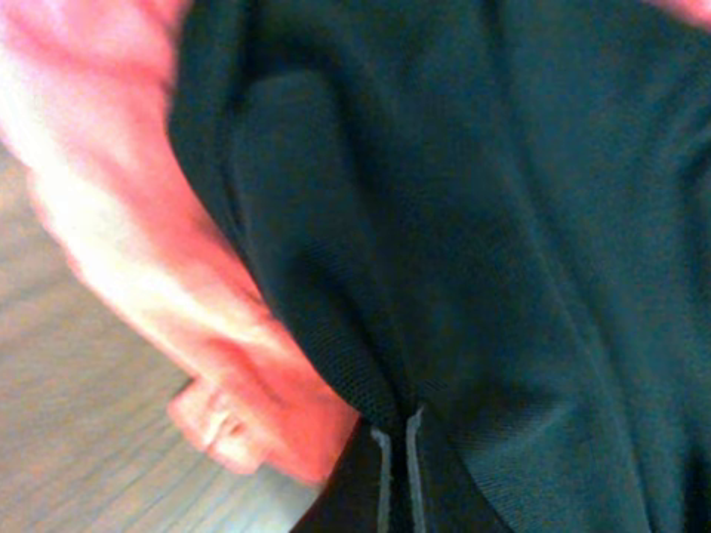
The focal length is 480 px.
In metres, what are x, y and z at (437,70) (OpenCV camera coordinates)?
(0.036, -0.084, 0.203)

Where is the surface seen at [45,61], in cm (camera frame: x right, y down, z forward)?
(-11.7, -7.8, 19.1)

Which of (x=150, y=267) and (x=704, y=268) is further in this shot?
(x=704, y=268)

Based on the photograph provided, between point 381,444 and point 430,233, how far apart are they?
0.126 metres

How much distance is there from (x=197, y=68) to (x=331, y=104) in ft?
0.176

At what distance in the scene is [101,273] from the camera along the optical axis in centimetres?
18.9

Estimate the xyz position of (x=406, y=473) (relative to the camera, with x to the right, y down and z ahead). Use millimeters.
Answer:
(8, 30, 69)

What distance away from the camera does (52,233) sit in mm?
196

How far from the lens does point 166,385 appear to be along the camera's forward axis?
0.192 m

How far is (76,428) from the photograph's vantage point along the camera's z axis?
188 millimetres

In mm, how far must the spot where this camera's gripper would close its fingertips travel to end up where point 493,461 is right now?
98

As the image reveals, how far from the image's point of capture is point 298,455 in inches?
7.18

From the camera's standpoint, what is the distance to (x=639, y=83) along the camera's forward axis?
0.214 meters

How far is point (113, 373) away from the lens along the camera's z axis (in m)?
0.191

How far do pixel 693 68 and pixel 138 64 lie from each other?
0.249m

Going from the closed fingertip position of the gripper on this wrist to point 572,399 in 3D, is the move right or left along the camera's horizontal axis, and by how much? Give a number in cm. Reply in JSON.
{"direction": "right", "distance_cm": 7.7}

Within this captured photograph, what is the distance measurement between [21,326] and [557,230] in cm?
21.6

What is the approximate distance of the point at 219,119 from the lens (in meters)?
0.188

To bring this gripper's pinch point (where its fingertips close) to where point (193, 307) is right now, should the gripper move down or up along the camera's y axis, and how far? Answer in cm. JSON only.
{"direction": "up", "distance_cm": 1.9}

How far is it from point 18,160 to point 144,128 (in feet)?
0.170

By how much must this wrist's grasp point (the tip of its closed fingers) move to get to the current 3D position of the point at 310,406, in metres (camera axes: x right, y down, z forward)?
(-0.024, 0.018, 0.089)

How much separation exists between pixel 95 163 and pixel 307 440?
0.131 meters

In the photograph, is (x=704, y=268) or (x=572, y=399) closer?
(x=572, y=399)

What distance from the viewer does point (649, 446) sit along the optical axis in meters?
0.193

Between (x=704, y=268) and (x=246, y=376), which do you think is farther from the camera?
(x=704, y=268)
